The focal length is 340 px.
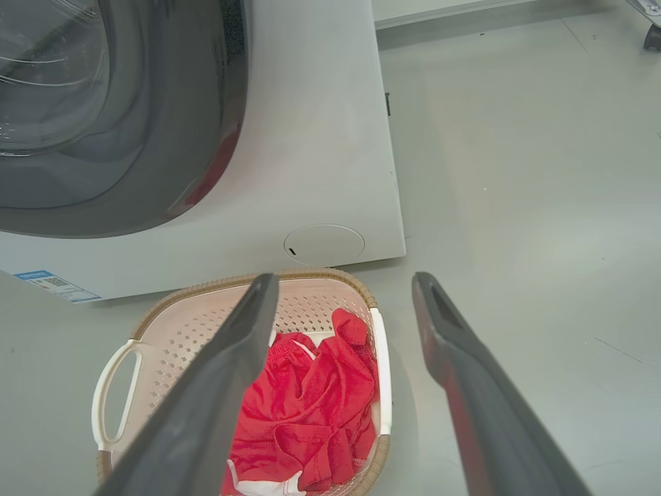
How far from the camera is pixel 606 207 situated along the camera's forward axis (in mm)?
476

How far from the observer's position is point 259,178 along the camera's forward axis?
374mm

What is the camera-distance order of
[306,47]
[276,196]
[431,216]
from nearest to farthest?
[306,47] < [276,196] < [431,216]

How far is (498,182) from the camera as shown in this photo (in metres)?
0.560

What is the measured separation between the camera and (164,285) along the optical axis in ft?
1.813

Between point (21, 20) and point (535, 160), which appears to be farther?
point (535, 160)

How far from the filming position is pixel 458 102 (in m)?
0.707

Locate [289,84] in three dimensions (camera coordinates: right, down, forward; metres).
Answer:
(-0.033, -0.134, 0.293)

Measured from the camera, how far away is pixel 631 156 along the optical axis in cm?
51.2

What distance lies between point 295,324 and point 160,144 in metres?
0.261

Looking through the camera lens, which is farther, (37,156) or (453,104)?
(453,104)

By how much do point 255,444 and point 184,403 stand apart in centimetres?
39.2

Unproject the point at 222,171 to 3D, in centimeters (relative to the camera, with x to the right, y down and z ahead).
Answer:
(-10.1, -7.1, 33.6)

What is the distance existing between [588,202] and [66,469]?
0.875m

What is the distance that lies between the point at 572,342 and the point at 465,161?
35.4 centimetres

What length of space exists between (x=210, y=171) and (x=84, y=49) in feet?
0.451

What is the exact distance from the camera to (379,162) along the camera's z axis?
1.177 ft

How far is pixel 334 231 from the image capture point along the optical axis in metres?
0.447

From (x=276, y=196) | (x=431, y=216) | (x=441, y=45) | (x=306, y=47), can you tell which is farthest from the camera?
(x=441, y=45)

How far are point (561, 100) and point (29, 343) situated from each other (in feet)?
3.655

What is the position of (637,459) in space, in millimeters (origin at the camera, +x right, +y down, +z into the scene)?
(315, 217, 303)

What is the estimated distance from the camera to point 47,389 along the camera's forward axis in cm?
59.3

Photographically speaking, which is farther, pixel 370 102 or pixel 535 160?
pixel 535 160
